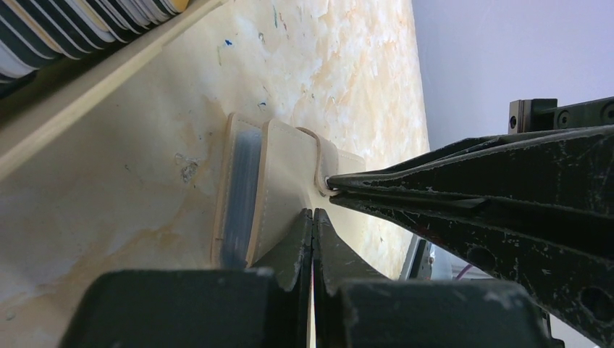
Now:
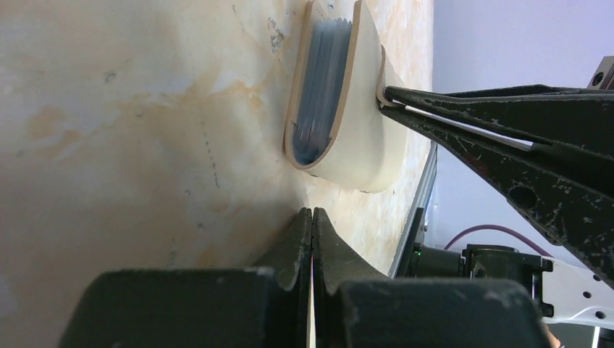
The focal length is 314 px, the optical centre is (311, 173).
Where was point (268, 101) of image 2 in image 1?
[184, 231]
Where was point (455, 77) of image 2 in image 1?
[450, 98]
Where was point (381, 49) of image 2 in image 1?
[315, 141]
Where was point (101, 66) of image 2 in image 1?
out of view
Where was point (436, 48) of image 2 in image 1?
[426, 72]
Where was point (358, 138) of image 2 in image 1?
hidden
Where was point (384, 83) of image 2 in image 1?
[324, 175]
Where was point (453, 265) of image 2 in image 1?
hidden
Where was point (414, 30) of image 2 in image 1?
[389, 71]
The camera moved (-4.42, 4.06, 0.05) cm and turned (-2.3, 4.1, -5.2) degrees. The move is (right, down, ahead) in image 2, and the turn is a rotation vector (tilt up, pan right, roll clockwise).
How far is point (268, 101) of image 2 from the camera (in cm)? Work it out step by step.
Match in image 1: (184, 231)
Lens distortion: small
Without the rotation = (184, 231) rotated by (2.3, -4.1, 5.2) degrees = (154, 207)
Disparity in x = 154 − 268 = -114 px
Pixels from centre = 154 − 311 = -157 px
Depth = (focal length × move right − pixels from centre × move ahead) ÷ disparity = (314 × (-4.42) − (-157) × 0.05) ÷ (-114) = (-1387.88 − (-7.85)) ÷ (-114) = -1380.03 ÷ (-114) = 12.1 cm
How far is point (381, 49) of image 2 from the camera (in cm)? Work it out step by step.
Match in image 1: (315, 141)
Lens distortion: small
Without the rotation = (315, 141) rotated by (2.3, -4.1, 5.2) degrees = (296, 128)
Disparity in x = 296 − 381 = -85 px
Pixels from centre = 296 − 311 = -15 px
Depth = (focal length × move right − pixels from centre × move ahead) ÷ disparity = (314 × (-4.42) − (-15) × 0.05) ÷ (-85) = (-1387.88 − (-0.75)) ÷ (-85) = -1387.13 ÷ (-85) = 16.3 cm
